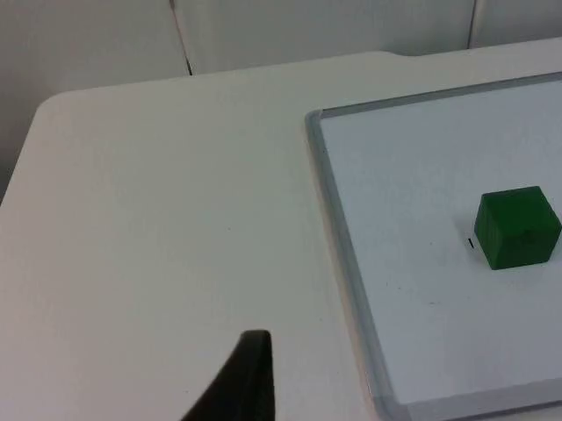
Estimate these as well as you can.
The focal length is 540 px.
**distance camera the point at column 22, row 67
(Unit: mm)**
The camera is 723 mm from the point at column 22, row 67.

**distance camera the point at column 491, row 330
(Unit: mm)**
The camera is 439 mm from the point at column 491, row 330.

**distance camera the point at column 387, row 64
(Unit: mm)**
The camera is 727 mm from the point at column 387, row 64.

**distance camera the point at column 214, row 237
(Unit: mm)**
The camera is 539 mm from the point at column 214, row 237.

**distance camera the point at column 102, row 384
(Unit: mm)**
The camera is 439 mm from the point at column 102, row 384.

